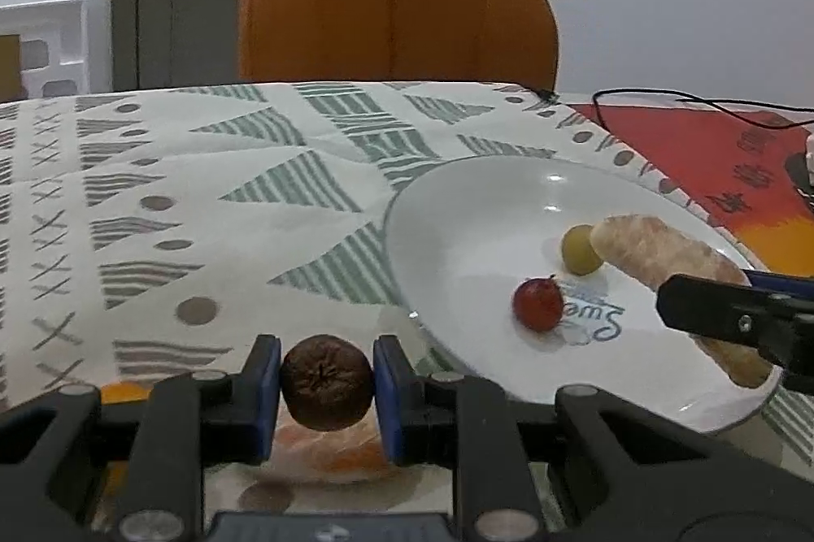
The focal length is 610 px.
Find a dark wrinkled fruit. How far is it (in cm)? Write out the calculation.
Pixel: (324, 369)
Edge pixels: (327, 335), (327, 431)
Apparent span = 431 - 335 = 96 px
True span ≈ 2.2 cm
Distance = focal length · true span / apparent span = 610 · 2.2 / 96 = 14.0 cm
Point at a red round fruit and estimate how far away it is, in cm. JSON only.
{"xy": [537, 303], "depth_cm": 26.1}
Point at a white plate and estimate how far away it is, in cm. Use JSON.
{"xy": [478, 226], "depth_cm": 31.5}
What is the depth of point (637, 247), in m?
0.199
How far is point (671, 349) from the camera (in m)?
0.259
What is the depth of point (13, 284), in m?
0.253
